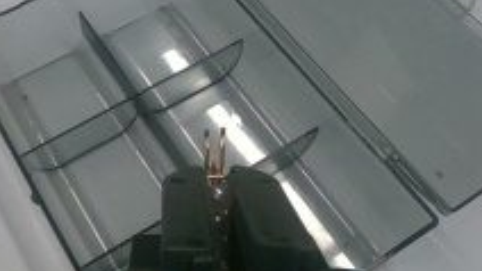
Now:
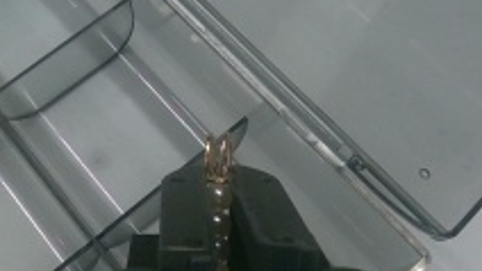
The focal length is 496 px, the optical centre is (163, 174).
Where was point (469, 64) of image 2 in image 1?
[477, 116]
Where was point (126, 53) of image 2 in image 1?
[230, 77]
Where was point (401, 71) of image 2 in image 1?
[427, 115]
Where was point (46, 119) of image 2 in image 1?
[172, 114]
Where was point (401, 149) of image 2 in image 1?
[423, 167]
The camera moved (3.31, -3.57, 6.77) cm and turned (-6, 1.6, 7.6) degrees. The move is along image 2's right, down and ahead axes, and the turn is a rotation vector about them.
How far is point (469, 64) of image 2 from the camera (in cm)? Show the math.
In image 1: (477, 116)
Lens distortion: small
Corrected for the turn = (477, 116) rotated by (6, -1.6, -7.6) degrees = (451, 23)
Parallax in y = 23 − 64 = -41 px
Pixels from centre = 23 − 174 = -151 px
Depth = (focal length × move down − pixels from centre × move ahead) / parallax = (496 × (-3.57) − (-151) × 6.77) / (-41) = (-1770.72 − (-1022.27)) / (-41) = -748.45 / (-41) = 18.3 cm
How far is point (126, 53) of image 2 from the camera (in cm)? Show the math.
In image 1: (230, 77)
Lens distortion: small
Corrected for the turn = (230, 77) rotated by (6, -1.6, -7.6) degrees = (200, 15)
Parallax in x = 200 − 126 = 74 px
Pixels from centre = 200 − 163 = 37 px
Depth = (focal length × move right − pixels from centre × move ahead) / parallax = (496 × 3.31 − 37 × 6.77) / 74 = (1641.76 − 250.49) / 74 = 1391.27 / 74 = 18.8 cm
